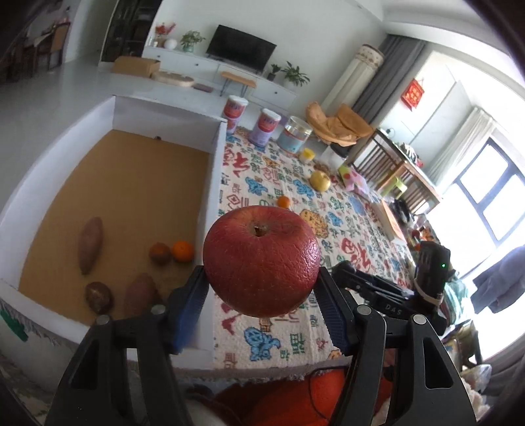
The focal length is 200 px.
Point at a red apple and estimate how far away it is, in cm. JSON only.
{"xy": [262, 263], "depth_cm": 8.2}
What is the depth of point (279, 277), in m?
0.080
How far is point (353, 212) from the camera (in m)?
0.652
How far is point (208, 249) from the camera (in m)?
0.094
